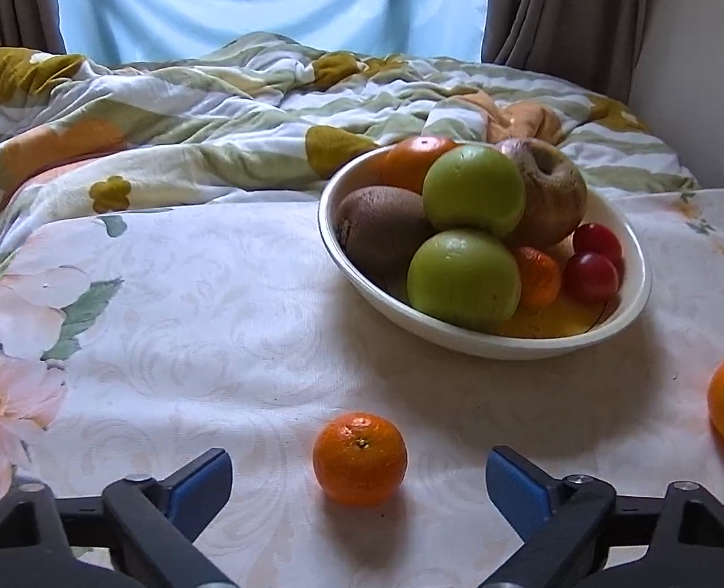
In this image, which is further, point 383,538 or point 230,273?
point 230,273

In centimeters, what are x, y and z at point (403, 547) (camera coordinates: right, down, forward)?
(1.6, 9.7, 16.9)

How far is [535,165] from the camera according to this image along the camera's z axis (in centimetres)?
26.1

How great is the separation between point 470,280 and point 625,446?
111 millimetres

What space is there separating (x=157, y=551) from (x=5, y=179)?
883mm

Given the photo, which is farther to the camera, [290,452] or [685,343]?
[685,343]

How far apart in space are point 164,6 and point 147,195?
968 millimetres

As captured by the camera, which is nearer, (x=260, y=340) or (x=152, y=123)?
(x=260, y=340)

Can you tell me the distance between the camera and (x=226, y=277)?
0.909 ft

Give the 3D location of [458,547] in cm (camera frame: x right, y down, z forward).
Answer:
(3.8, 9.8, 16.9)

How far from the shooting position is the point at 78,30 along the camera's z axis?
1.168 meters

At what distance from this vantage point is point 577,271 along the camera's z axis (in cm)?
25.4

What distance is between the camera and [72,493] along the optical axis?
0.573ft

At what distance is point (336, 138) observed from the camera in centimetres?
69.8

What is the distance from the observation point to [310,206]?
0.334 m

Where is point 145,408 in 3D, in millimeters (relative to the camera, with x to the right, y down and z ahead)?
(-102, 52, 209)

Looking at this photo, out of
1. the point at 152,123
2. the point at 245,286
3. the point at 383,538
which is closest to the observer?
the point at 383,538

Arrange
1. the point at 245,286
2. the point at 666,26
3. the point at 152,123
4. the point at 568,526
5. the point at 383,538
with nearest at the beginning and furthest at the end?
the point at 568,526
the point at 383,538
the point at 245,286
the point at 152,123
the point at 666,26

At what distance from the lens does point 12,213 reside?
2.025ft

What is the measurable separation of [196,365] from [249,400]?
3.7cm

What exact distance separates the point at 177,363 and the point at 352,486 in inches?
4.48

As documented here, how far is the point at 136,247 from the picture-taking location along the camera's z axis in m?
0.297

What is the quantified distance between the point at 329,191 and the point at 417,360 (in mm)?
112
